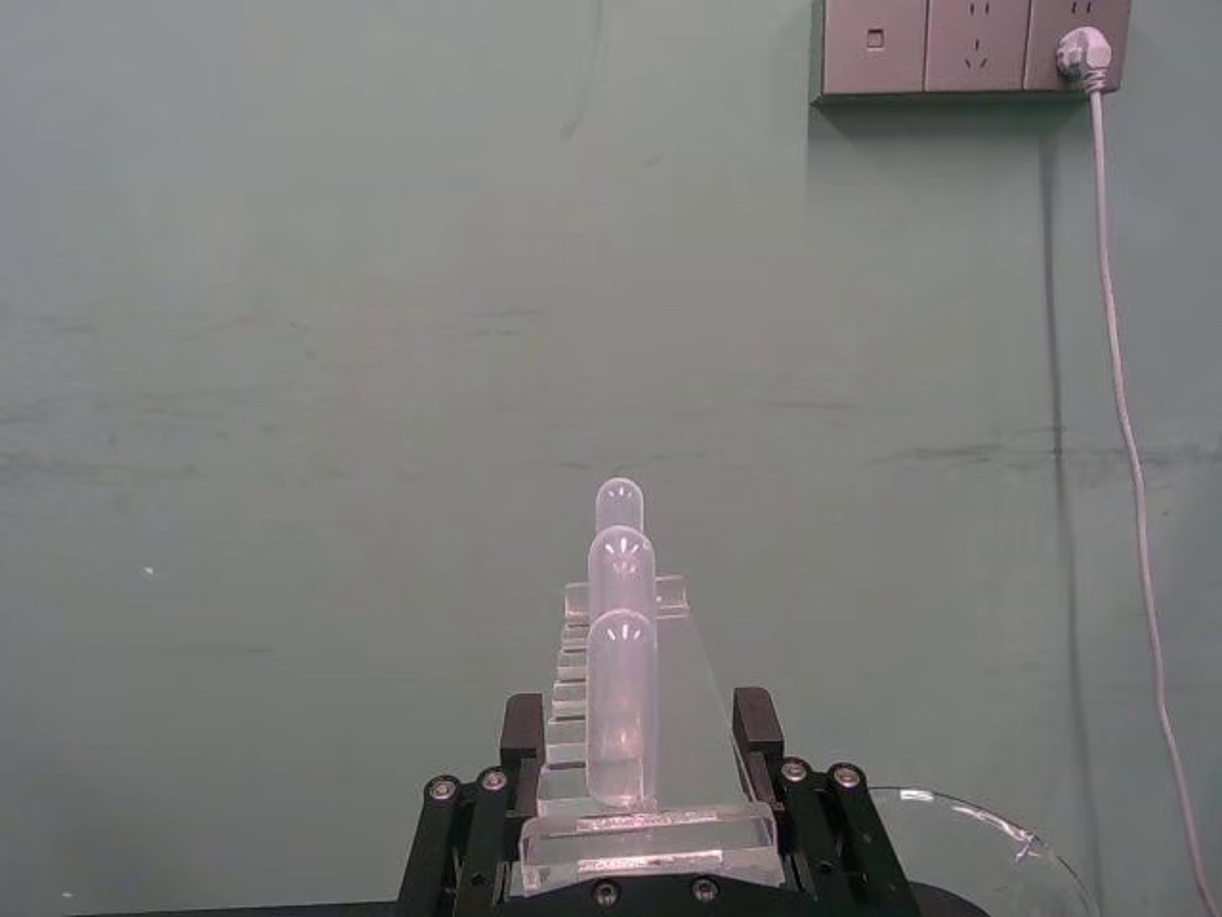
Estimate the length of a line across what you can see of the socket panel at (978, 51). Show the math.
True size ≈ 25.5 cm
Opposite edges: (812, 51), (1123, 51)
Size in the image = 1123 − 812 = 311 px
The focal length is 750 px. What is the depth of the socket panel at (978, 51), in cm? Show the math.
Distance = focal length × true size ÷ size in the image = 750 × 25.5 ÷ 311 = 61.5 cm
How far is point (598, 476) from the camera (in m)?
0.713
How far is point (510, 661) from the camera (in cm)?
75.8
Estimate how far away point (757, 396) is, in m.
0.697
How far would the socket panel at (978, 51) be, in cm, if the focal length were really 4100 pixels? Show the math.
Distance = focal length × true size ÷ size in the image = 4100 × 25.5 ÷ 311 = 336.2 cm
